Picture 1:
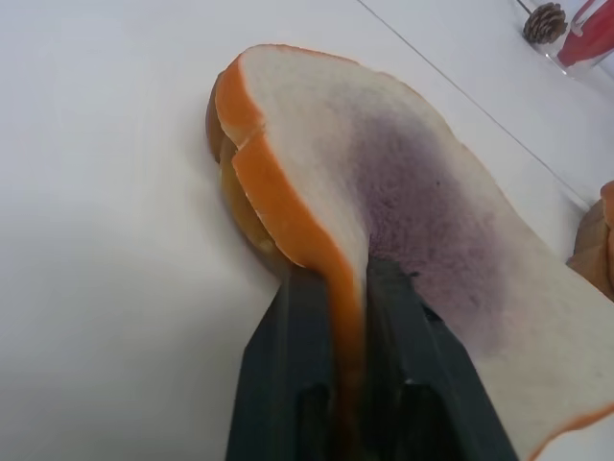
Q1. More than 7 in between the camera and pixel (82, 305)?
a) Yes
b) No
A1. b

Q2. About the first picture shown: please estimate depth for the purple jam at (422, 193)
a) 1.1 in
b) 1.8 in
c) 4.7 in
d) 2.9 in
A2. c

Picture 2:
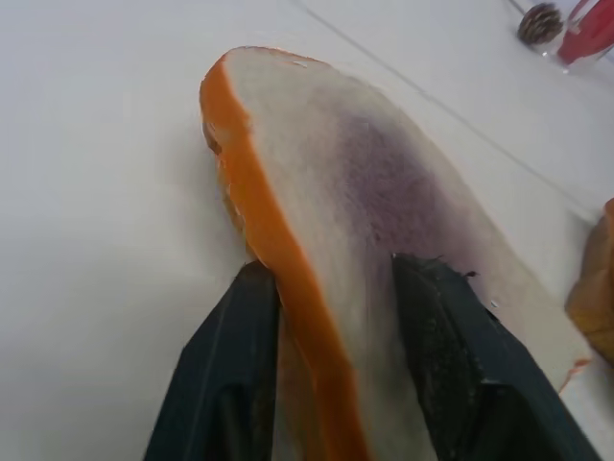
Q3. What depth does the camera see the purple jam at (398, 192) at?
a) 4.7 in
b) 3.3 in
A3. a

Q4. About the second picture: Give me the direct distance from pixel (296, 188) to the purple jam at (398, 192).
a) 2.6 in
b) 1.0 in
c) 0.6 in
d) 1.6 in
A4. d

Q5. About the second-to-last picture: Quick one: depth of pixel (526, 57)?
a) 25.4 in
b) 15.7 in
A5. b

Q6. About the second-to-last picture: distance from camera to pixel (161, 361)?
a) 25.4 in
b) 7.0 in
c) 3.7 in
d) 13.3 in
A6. c

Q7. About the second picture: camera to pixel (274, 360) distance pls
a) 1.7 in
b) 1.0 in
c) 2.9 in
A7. c

